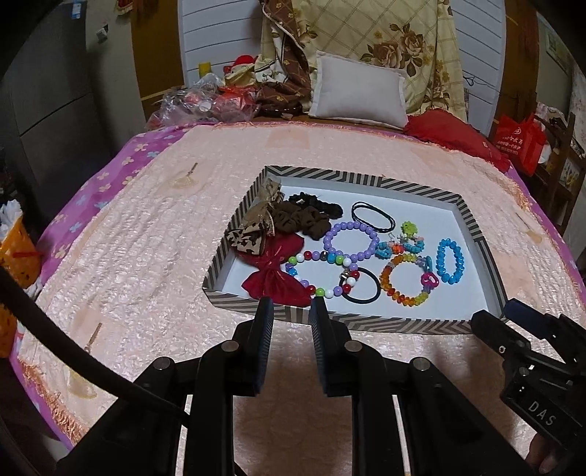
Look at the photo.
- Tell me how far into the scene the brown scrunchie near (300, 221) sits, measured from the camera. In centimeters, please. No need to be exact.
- Its depth is about 27 centimeters.
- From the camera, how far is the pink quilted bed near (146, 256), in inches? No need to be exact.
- Estimated at 10 inches.
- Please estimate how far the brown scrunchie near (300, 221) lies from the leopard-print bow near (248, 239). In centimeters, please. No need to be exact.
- approx 7 centimeters
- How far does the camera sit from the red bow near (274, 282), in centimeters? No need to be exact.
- About 21 centimeters.
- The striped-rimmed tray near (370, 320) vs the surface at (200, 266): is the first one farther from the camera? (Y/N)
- N
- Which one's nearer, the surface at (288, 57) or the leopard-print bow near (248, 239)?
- Should be the leopard-print bow near (248, 239).
